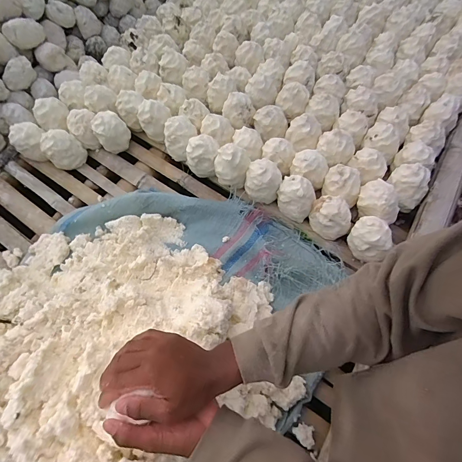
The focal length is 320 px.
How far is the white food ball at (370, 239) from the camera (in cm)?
69.1
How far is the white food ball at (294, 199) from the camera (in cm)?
74.1
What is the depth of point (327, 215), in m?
0.686
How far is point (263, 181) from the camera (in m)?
0.715
